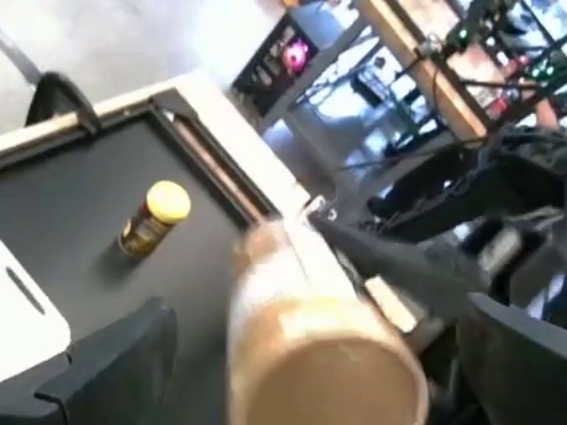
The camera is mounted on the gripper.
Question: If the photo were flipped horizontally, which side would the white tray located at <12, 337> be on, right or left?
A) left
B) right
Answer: B)

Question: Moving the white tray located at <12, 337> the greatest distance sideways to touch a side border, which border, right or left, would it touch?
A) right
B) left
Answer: A)

